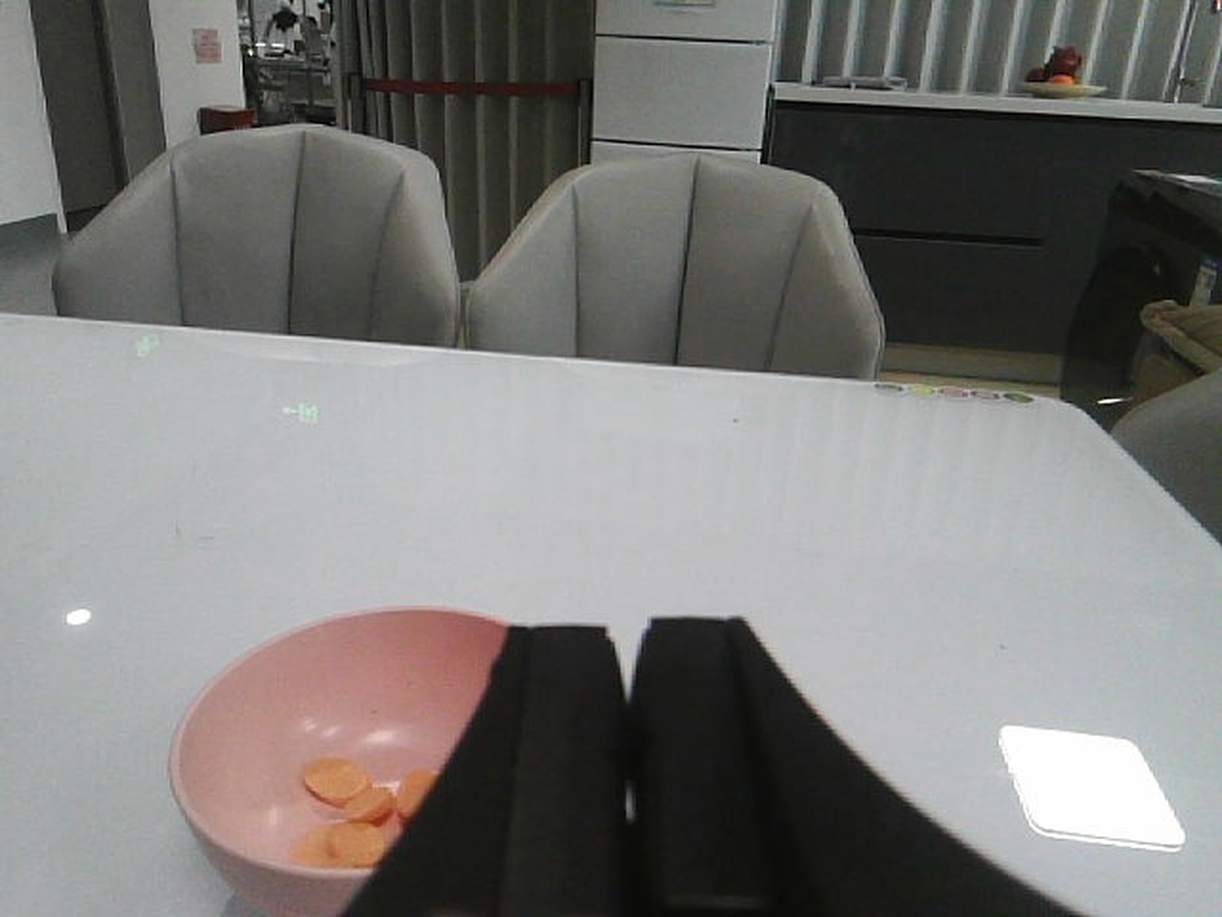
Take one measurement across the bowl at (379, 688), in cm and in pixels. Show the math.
True size ~ 7.8 cm
Opposite edges: (229, 665), (399, 779)
Size in the image = sqrt((399 - 229)**2 + (779 - 665)**2) = 205 px
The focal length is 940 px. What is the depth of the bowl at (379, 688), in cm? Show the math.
Distance from the camera = focal length * true size / size in the image = 940 * 7.8 / 205 = 35.8 cm
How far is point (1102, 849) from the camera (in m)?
0.358
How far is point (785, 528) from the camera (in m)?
0.591
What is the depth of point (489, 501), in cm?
60.6
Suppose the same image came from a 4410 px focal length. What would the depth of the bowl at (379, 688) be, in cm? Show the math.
Distance from the camera = focal length * true size / size in the image = 4410 * 7.8 / 205 = 167.8 cm
